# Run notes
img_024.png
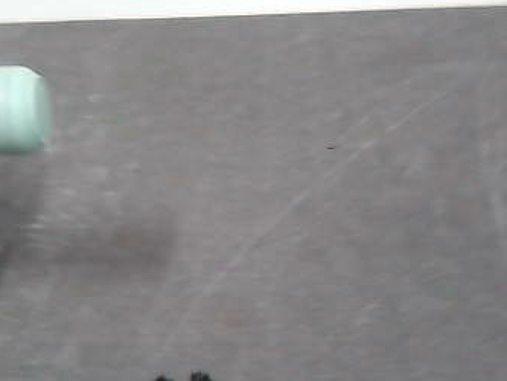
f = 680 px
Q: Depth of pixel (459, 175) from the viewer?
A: 42.9 cm or so.
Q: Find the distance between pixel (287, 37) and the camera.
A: Somewhere near 64.9 cm.
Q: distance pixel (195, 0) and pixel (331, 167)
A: The distance is about 32.6 cm.
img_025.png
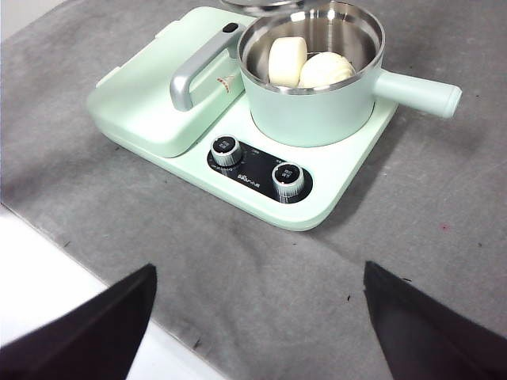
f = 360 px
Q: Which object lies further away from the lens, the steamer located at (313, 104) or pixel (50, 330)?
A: My answer is the steamer located at (313, 104).
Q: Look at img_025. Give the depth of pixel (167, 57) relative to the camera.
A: About 49.4 cm.
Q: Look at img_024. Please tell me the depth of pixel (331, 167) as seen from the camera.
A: About 43.8 cm from the camera.
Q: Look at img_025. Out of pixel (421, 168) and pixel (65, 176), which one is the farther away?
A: Pixel (65, 176), by depth.
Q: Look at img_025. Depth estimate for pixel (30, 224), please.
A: 47.9 cm.
